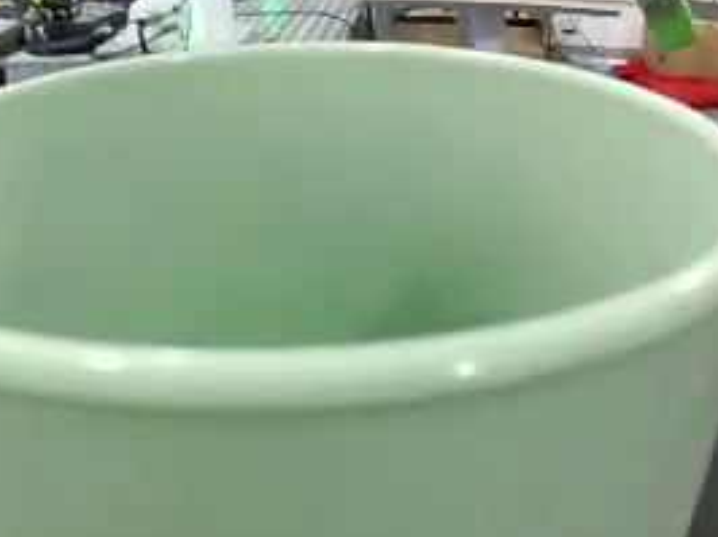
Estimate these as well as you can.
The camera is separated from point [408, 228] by 12.3 cm.
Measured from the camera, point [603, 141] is 10.3 cm away.
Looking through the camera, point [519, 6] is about 149.5 cm away.
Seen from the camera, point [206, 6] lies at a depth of 166.3 cm.
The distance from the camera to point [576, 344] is 5.6 cm.
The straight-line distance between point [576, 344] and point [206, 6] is 169.5 cm.
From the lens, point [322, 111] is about 12.1 cm away.
